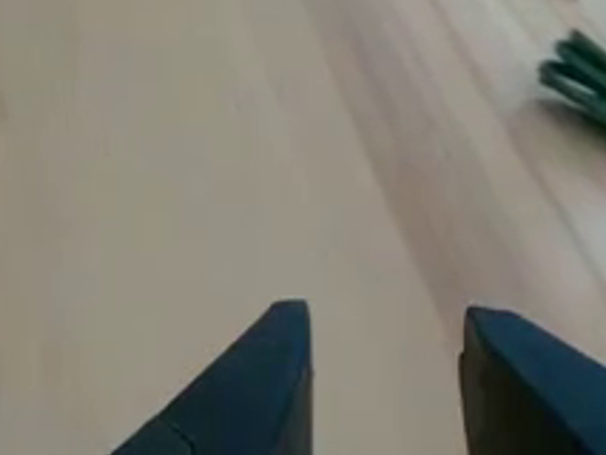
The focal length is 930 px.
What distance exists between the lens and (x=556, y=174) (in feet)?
0.863

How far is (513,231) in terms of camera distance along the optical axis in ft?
0.787

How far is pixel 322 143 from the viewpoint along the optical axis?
0.798 feet

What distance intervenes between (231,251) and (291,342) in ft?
0.381

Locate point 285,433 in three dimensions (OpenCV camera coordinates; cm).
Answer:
(-0.1, 1.7, 7.6)

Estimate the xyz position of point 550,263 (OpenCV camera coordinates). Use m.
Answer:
(0.063, 0.009, 0.236)

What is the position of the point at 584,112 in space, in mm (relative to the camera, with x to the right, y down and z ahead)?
(87, -36, 282)

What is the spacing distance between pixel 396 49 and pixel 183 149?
0.090 metres

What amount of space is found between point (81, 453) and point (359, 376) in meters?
0.059

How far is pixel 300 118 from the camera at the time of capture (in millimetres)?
248

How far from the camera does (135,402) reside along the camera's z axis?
0.577 feet

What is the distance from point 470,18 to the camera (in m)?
0.310

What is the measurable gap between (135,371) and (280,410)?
0.354 ft

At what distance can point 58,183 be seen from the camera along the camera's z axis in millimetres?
208

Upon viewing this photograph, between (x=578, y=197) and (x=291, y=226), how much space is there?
0.090 metres

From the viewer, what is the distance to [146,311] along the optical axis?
0.626ft

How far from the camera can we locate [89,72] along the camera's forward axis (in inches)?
9.34

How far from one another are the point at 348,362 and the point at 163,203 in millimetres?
56
